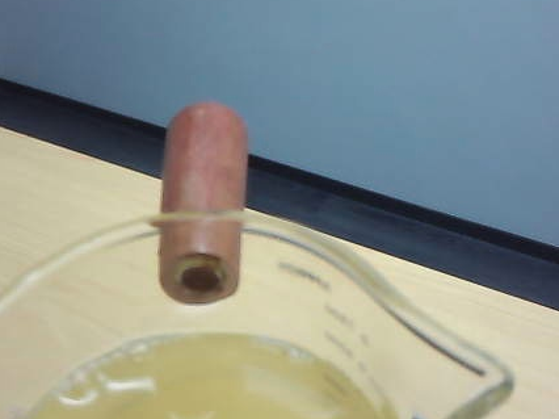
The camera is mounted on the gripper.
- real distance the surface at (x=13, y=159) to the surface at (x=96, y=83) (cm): 157
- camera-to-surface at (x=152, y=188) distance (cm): 67
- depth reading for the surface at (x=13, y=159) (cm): 71
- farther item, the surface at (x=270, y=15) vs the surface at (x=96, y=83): surface at (x=96, y=83)
